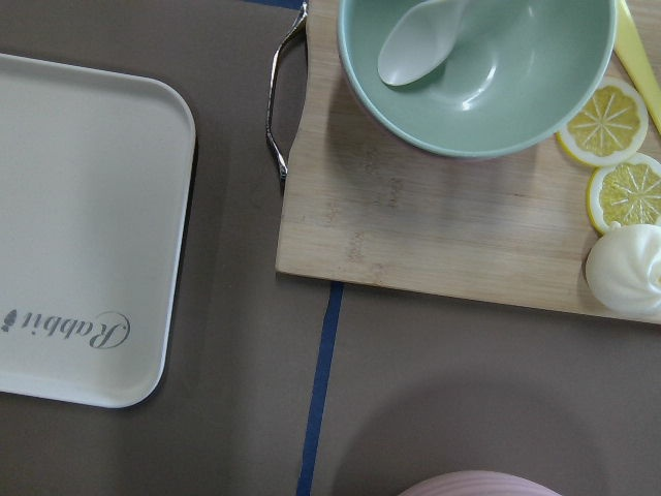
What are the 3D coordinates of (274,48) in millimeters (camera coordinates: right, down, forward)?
(-38, -130, 313)

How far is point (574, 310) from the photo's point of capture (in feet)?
1.061

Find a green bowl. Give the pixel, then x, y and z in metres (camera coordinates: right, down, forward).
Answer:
(474, 71), at (0.086, -0.105, 0.286)

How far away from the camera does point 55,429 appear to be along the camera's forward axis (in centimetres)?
32.9

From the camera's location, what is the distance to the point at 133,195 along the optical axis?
0.319 m

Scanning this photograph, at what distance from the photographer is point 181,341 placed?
1.071 feet

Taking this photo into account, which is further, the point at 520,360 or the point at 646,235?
the point at 520,360

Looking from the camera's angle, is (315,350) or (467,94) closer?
(467,94)

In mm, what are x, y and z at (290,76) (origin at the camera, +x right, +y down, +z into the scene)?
(-27, -112, 315)

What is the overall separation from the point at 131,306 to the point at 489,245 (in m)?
0.244

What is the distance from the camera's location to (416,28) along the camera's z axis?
0.885 feet

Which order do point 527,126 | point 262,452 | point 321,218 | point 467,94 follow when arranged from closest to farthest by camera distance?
point 527,126
point 467,94
point 321,218
point 262,452

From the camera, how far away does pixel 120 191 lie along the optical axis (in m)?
0.318

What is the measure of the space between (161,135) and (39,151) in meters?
0.081

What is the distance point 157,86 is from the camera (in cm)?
31.3

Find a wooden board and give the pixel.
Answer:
(435, 226)

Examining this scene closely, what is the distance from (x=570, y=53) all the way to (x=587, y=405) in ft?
0.772

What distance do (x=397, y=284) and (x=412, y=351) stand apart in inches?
1.97

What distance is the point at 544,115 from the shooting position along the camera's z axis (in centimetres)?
24.9
